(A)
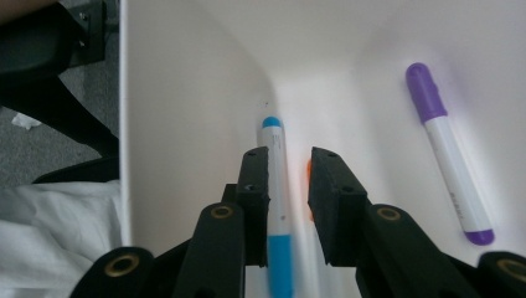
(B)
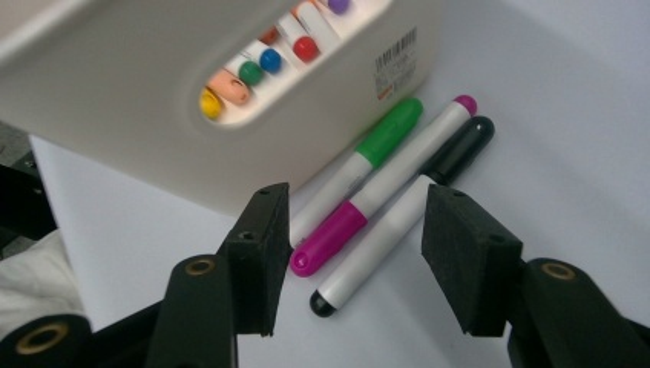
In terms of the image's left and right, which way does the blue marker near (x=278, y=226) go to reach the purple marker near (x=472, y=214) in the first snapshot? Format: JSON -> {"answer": "right"}
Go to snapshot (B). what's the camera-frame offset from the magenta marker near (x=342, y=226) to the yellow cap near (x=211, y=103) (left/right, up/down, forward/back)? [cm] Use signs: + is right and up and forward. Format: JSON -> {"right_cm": -8.5, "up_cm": 7.6, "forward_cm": 4.5}
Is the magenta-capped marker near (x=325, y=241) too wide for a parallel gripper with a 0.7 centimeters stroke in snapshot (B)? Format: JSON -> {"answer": true}
